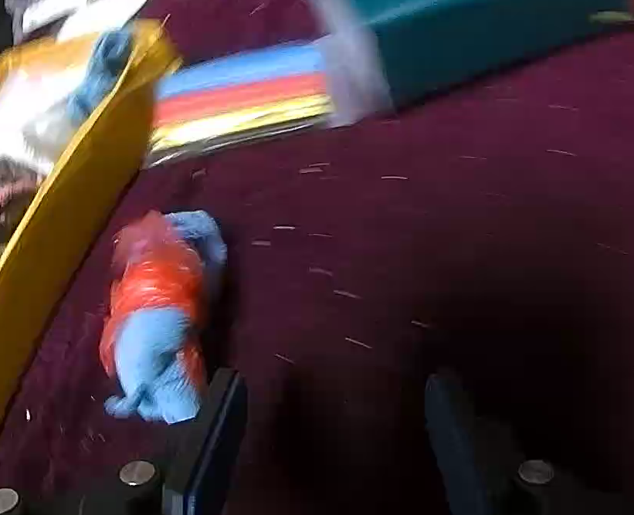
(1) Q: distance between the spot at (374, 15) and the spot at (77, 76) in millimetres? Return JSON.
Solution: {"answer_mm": 238}
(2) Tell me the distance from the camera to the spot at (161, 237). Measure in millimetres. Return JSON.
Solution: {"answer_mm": 152}
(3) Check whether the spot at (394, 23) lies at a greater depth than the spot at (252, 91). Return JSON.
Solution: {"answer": false}
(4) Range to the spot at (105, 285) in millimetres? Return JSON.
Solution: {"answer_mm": 200}
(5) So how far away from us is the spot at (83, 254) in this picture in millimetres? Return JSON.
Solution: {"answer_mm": 212}
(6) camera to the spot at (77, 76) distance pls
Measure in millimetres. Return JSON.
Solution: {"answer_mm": 291}
